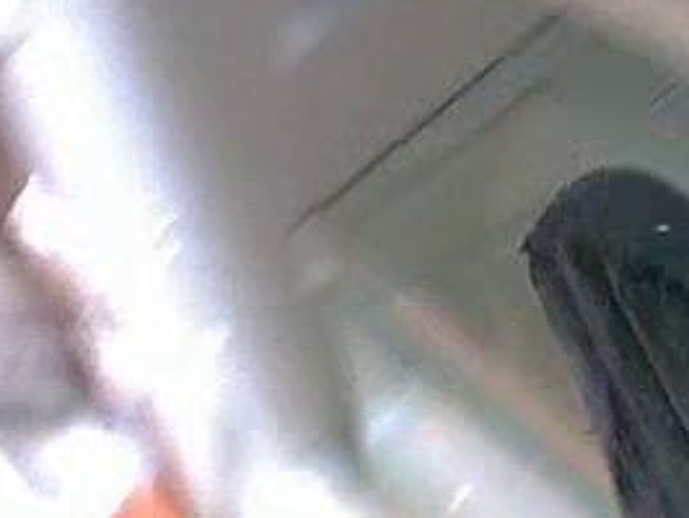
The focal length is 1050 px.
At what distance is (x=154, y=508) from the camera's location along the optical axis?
1.956ft

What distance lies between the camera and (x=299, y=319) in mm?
425

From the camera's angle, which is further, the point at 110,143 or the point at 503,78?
the point at 503,78

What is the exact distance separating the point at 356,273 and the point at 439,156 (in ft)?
0.238

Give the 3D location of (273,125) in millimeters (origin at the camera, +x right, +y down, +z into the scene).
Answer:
(-23, -44, 341)

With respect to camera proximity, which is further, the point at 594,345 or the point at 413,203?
the point at 413,203

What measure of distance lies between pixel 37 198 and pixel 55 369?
58.4 centimetres

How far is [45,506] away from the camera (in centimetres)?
78.9

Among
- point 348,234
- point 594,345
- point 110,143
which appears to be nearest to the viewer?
point 594,345

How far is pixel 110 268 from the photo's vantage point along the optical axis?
1.090 feet

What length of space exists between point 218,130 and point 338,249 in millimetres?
71

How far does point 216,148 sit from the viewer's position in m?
0.328

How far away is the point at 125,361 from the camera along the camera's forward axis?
37.6 centimetres

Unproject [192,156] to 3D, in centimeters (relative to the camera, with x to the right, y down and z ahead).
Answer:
(-4.7, -3.2, 32.2)

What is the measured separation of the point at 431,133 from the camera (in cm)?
40.9

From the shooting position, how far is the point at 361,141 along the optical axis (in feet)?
1.255

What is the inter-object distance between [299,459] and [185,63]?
11.20 inches

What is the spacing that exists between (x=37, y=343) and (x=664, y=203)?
0.815 metres

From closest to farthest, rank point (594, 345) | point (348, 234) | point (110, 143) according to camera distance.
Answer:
point (594, 345) → point (110, 143) → point (348, 234)

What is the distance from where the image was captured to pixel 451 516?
0.455 m

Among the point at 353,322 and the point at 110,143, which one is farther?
the point at 353,322

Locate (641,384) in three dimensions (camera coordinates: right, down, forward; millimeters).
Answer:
(23, 10, 89)
